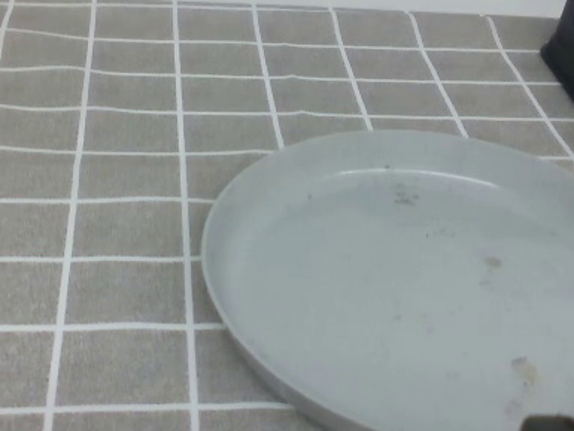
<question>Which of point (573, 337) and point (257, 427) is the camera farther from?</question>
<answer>Farther: point (573, 337)</answer>
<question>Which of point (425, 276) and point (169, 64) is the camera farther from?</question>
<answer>Farther: point (169, 64)</answer>
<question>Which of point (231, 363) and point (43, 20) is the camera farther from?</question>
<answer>Farther: point (43, 20)</answer>
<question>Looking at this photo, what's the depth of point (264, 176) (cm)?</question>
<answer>Estimated at 42.7 centimeters.</answer>
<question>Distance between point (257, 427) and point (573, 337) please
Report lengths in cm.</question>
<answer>roughly 13.6 centimeters</answer>
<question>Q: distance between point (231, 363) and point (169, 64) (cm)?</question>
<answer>About 23.0 centimeters, straight-line.</answer>
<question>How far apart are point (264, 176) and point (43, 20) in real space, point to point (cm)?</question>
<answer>approx 19.8 centimeters</answer>
